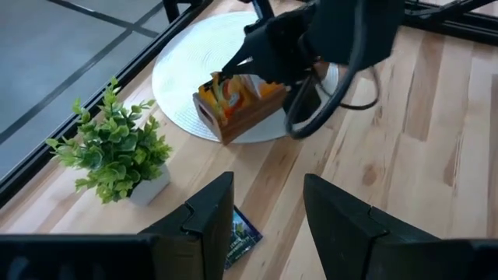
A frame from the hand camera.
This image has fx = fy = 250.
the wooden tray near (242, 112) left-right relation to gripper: left
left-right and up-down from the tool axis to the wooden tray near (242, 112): left by 2 centimetres and down by 4 centimetres
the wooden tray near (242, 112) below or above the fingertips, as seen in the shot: above
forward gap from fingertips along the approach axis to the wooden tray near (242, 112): 29 centimetres
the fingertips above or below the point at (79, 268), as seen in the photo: above
